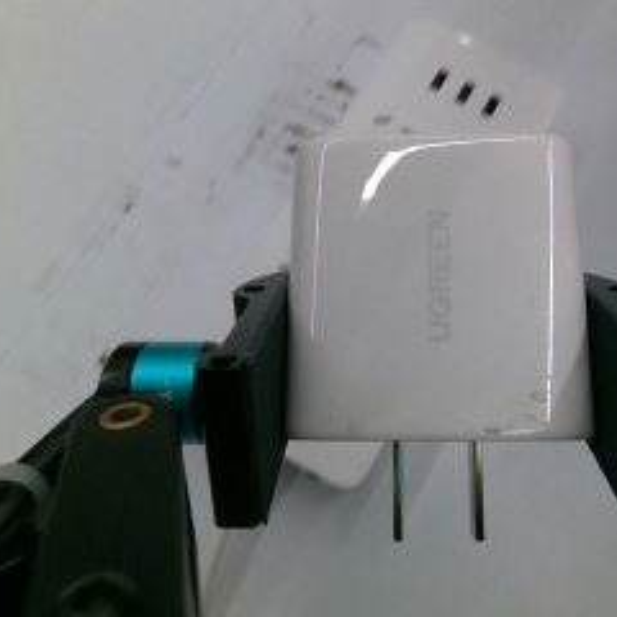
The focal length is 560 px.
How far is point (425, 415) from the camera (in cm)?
9.3
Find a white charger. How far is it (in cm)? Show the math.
Pixel: (438, 353)
Opposite edges: (439, 137), (439, 438)
Apparent size = 438 - 137 = 301 px
Physical size: about 5.3 cm
Depth = focal length * physical size / apparent size = 560 * 5.3 / 301 = 9.9 cm
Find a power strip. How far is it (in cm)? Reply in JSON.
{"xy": [451, 88], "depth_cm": 26.5}
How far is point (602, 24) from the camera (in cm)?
31.8
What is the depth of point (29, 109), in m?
0.282
